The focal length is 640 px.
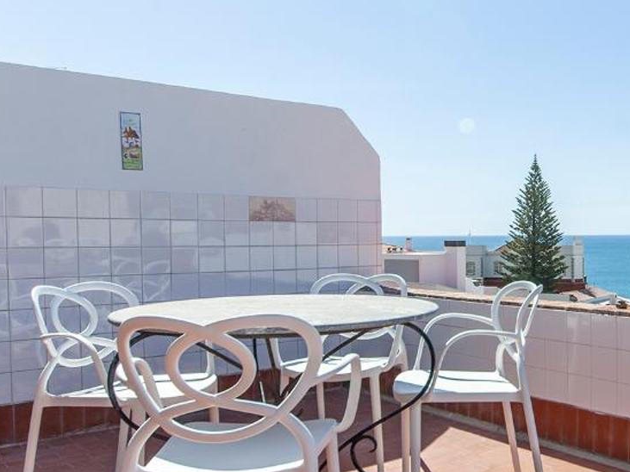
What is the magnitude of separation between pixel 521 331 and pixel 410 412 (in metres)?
0.60

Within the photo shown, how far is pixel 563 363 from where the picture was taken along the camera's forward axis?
3.33 meters

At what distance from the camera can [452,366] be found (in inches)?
168

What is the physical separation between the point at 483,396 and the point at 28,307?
299 centimetres

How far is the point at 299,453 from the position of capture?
1981mm

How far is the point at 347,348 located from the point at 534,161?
1745 centimetres

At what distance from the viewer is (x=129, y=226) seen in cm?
473

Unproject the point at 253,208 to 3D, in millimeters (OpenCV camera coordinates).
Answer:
(-353, -194, 5046)

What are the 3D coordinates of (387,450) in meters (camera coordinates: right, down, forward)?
(0.44, 1.25, 3.72)

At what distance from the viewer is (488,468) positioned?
10.5ft

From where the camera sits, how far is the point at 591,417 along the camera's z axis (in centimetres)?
318

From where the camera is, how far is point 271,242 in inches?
200

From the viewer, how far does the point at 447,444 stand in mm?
3691

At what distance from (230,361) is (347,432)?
1738 mm

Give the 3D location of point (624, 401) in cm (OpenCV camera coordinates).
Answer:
(159, 87, 298)

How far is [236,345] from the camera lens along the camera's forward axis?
1789 millimetres
